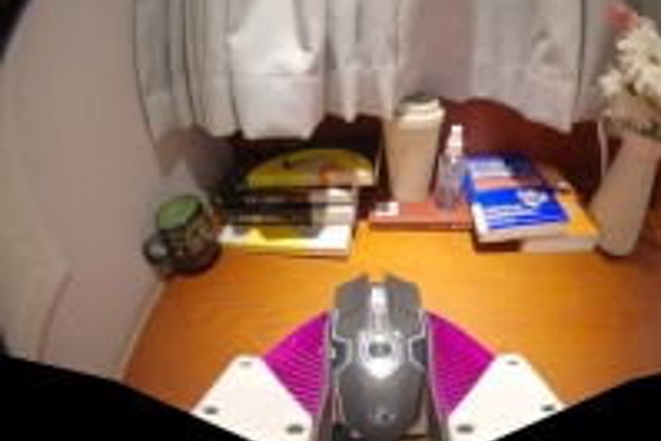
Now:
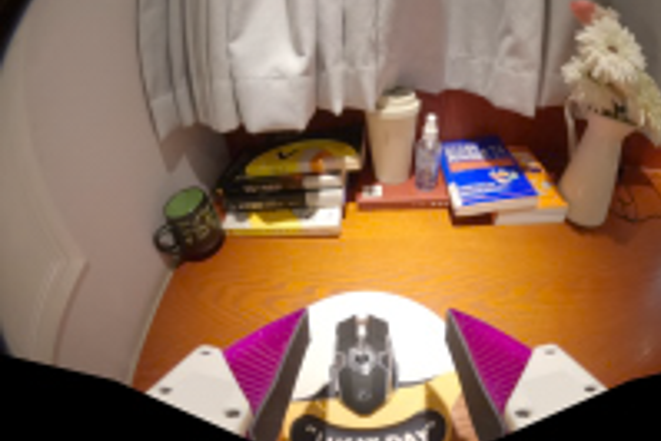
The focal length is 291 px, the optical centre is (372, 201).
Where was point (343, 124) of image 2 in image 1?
[356, 132]
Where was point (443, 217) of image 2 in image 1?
[465, 241]
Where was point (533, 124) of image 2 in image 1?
[566, 140]
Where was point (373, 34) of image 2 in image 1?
[393, 30]
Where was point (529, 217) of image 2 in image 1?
[558, 244]
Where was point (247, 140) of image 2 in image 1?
[248, 147]
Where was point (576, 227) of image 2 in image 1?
[605, 255]
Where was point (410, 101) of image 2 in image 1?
[433, 109]
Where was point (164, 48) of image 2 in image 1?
[162, 42]
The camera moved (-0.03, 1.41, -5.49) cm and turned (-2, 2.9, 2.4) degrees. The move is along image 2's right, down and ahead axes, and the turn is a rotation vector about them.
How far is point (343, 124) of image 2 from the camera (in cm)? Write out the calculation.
Same point in image 1: (356, 132)
Lens distortion: small
Without the rotation = (356, 132) rotated by (2, -2.9, -2.4) degrees = (338, 122)
Shift in x = 338 - 343 = -5 px, too small to triangulate
Depth ≈ 58.9 cm
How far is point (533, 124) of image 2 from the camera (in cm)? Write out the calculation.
Same point in image 1: (566, 140)
Lens distortion: too large to triangulate
Depth ≈ 57.3 cm
